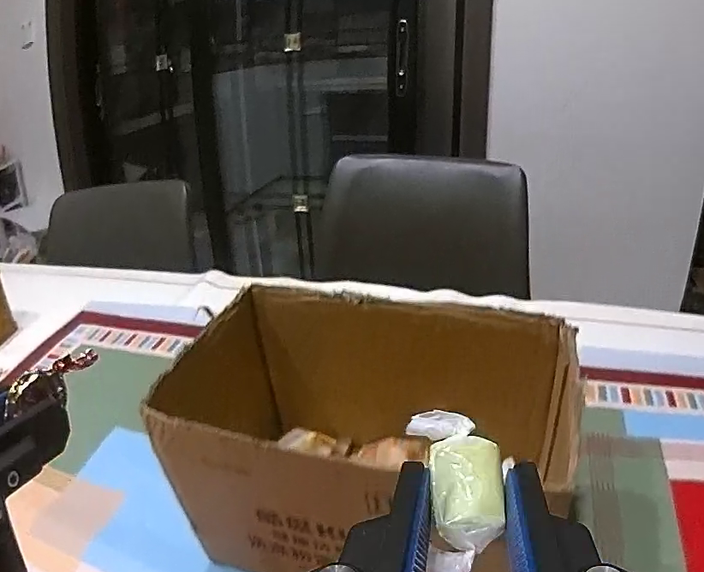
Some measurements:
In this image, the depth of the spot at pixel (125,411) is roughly 508 mm.
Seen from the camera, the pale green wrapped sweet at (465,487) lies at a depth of 111 mm.
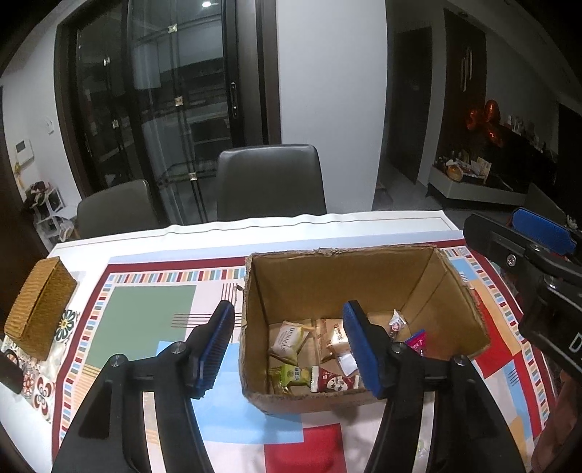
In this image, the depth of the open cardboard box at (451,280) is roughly 206 mm.
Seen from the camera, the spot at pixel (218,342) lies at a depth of 91 mm.
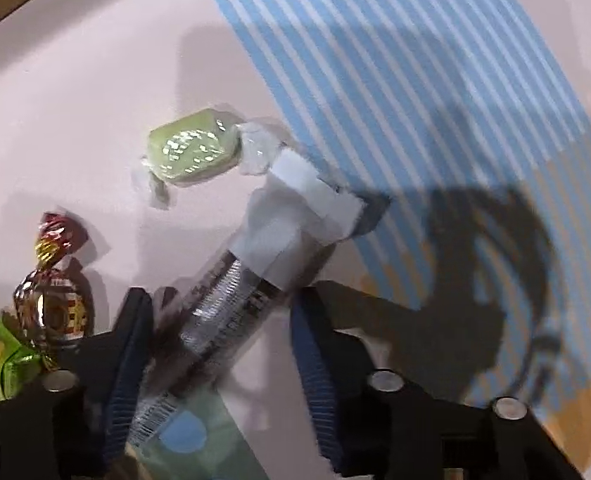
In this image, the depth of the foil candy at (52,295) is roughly 118 mm.
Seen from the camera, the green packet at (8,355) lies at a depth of 117 mm.
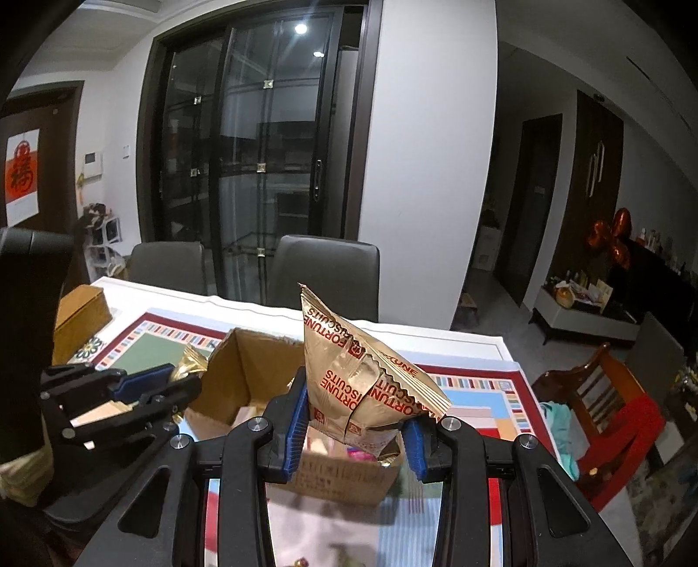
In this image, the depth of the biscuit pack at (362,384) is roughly 86 mm.
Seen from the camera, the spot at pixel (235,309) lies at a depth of 661 mm.
